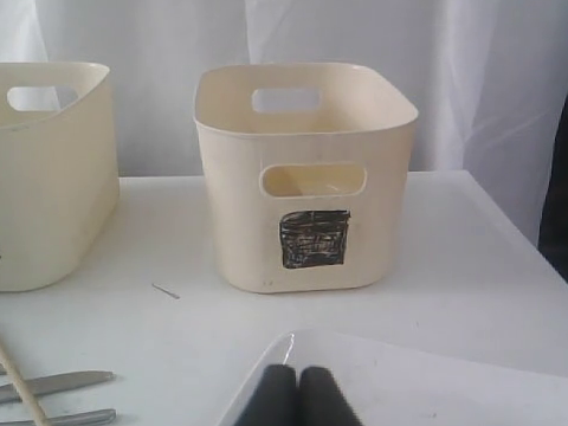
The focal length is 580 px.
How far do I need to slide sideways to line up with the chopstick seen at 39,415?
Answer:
147 mm to the left.
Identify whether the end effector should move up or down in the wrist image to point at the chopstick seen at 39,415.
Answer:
Down.
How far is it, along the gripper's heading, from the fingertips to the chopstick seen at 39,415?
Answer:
192 mm.
